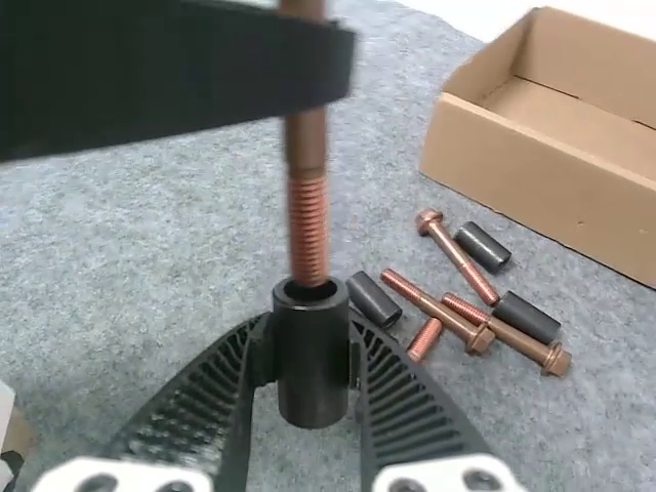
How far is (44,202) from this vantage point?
31.2cm

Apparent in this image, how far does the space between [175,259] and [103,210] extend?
0.216 feet

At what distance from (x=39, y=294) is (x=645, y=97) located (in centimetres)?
46.6

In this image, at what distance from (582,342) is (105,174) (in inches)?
12.89

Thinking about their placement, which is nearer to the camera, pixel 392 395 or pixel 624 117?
pixel 392 395

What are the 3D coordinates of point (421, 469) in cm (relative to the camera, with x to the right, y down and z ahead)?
(1.6, 3.6, 7.4)

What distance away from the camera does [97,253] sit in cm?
28.9

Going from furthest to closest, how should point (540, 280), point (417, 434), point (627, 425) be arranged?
point (540, 280)
point (627, 425)
point (417, 434)

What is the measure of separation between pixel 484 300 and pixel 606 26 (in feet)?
0.844

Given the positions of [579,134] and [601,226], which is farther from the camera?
[579,134]

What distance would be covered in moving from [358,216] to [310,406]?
207mm

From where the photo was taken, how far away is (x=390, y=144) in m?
0.368

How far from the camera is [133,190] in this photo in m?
0.322

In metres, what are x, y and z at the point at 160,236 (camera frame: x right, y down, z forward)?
(-0.104, -0.003, 0.299)

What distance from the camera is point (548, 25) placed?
0.391 meters

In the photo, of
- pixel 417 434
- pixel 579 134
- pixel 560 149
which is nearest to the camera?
pixel 417 434

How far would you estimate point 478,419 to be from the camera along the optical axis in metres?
0.242

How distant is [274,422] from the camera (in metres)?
0.237

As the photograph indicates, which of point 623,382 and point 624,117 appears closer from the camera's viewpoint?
point 623,382

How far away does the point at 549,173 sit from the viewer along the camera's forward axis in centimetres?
28.1

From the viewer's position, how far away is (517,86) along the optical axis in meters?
0.424

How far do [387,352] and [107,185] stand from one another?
0.906 feet

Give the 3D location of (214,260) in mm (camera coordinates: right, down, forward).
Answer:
(-68, 13, 291)
